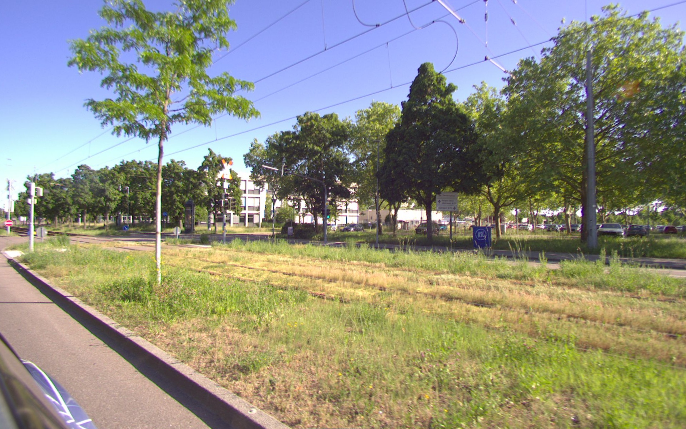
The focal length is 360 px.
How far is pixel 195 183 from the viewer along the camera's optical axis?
50.8 m

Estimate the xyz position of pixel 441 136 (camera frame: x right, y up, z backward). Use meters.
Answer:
(7.43, 5.35, -25.66)

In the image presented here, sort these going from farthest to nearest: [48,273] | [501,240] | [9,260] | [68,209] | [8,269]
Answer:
1. [68,209]
2. [501,240]
3. [9,260]
4. [8,269]
5. [48,273]

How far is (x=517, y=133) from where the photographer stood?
22.6 m

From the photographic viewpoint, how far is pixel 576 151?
80.5ft

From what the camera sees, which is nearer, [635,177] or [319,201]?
[635,177]

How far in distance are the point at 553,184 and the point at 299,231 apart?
23.9m

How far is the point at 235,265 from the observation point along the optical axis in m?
11.0

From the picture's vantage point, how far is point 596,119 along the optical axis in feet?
73.7

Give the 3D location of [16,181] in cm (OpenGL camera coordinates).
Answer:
(-3491, 339, -3871)

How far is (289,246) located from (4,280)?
1180 cm

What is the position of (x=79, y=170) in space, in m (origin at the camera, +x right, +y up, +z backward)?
(-36.99, 5.92, -51.09)

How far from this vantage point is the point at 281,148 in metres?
36.6

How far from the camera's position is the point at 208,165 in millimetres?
50895

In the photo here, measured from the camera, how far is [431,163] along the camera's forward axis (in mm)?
25332

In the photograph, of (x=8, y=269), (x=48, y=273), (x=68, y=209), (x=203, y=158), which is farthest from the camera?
(x=68, y=209)

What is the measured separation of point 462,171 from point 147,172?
62.9 metres

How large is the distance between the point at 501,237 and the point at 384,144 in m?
12.5

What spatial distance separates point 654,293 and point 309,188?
32.1m

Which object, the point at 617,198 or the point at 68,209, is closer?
the point at 617,198

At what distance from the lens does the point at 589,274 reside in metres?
8.81

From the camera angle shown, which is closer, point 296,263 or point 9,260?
point 296,263

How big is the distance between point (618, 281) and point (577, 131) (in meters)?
21.7
